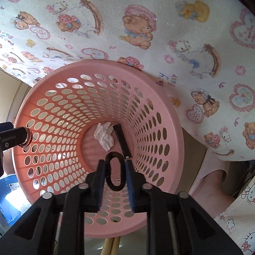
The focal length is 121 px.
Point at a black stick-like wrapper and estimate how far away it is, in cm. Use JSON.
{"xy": [122, 141], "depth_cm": 33.9}
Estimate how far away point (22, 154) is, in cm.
15.4
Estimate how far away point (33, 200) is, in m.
0.130
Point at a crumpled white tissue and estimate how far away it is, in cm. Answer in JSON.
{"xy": [104, 135], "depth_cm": 33.3}
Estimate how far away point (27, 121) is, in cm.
16.1
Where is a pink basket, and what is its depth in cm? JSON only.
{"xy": [23, 110], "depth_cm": 14.7}
